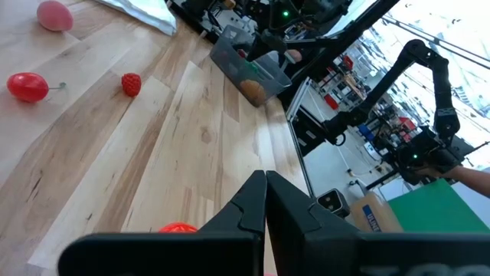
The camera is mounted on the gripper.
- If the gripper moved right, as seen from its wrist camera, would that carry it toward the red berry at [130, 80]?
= no
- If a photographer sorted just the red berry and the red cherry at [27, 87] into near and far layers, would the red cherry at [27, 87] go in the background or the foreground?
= the foreground
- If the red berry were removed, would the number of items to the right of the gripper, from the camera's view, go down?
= no
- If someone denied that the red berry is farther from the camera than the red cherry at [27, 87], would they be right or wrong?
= wrong
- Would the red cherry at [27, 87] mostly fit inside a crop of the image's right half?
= no
